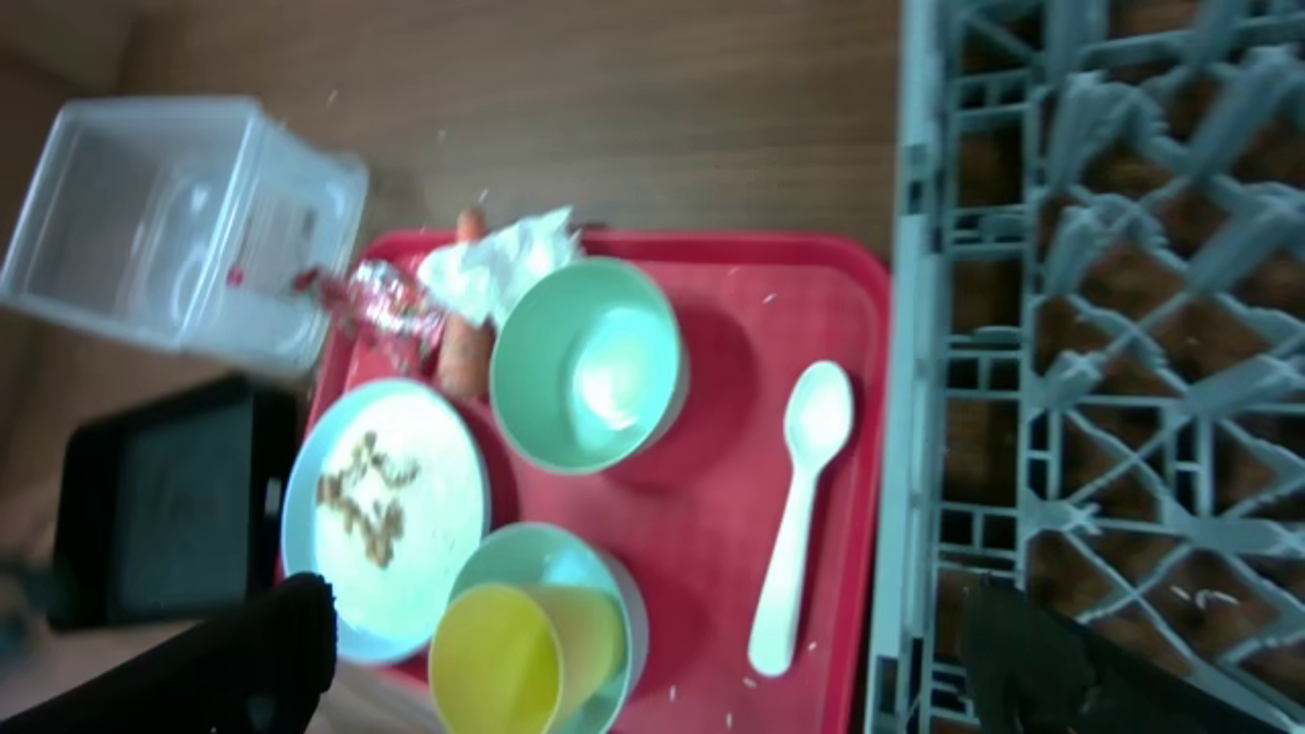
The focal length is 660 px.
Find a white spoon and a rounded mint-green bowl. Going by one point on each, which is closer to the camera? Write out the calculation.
White spoon: pixel (818, 416), depth ≈ 33.5 cm
Rounded mint-green bowl: pixel (586, 365), depth ≈ 41.0 cm
Depths: 33.5 < 41.0
Closer to the camera: white spoon
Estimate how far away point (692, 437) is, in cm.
37.3
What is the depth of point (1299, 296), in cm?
26.6
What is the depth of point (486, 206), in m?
0.480
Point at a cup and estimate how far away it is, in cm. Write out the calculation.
Location: (527, 649)
Edge pixels: (431, 658), (622, 658)
Apparent size = 622 - 431 = 191 px
Actual size ≈ 9.1 cm
Depth = focal length · actual size / apparent size = 660 · 9.1 / 191 = 31.4 cm
